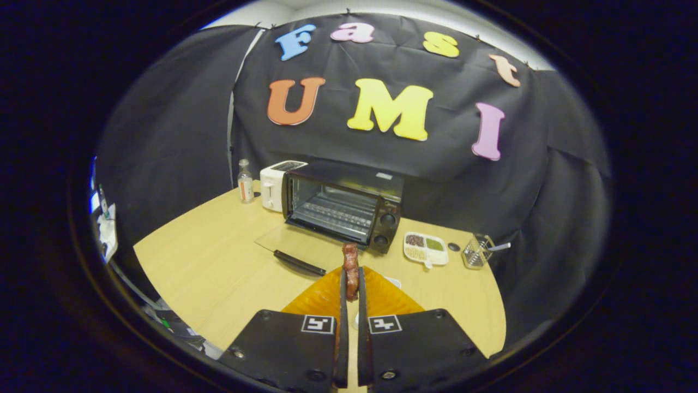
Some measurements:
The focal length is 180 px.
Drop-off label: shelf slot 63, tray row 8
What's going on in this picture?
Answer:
A black gripper with orange parts holds a reddish-brown item over a light wooden table with a toaster oven, a white toaster, a bottle and a divided tray, while colourful letters hang on a black cloth behind.
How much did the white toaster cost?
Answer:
I can't tell what the toaster cost from a photo.
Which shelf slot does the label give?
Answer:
The label gives shelf slot 63.
How far back from the lens is the wooden table located at <218, 262>? Answer in centimetres. Reply in plain English.
Answer:
The depth is 34.2 cm.
How far apart are the black toaster oven located at <349, 204> and the white divided dish located at <426, 248> in real space, point to point? Answer in centimetres. Reply in plain English.
Answer:
That's roughly 33.1 cm.
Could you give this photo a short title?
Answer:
A gripper at work in front of a toaster oven.
